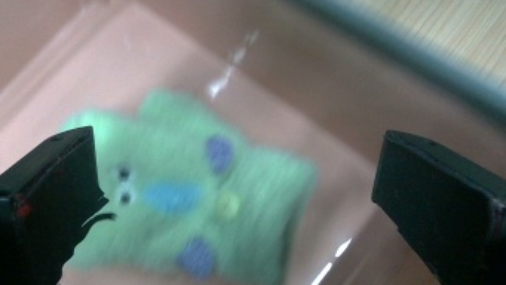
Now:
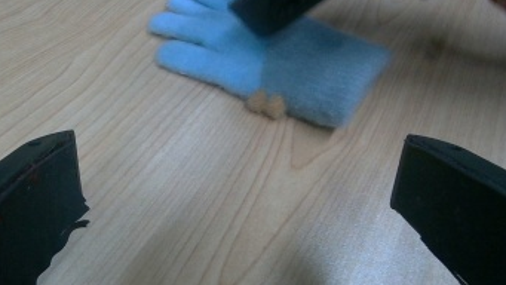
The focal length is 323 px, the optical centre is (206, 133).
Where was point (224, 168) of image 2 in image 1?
out of view
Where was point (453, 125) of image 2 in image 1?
out of view
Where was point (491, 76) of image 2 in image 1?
out of view
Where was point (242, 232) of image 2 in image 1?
out of view
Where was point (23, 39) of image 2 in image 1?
out of view
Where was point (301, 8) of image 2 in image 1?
moved
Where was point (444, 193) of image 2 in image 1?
on the gripper
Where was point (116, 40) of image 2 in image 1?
out of view
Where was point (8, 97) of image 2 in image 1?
out of view
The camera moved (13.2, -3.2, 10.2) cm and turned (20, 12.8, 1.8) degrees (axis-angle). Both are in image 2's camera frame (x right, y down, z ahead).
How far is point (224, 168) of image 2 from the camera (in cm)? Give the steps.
Same point in image 1: out of view, so can't triangulate
Depth by eye ≈ 14.0 cm
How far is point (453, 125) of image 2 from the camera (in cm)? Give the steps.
Same point in image 1: out of view, so can't triangulate
Depth by eye ≈ 15.6 cm
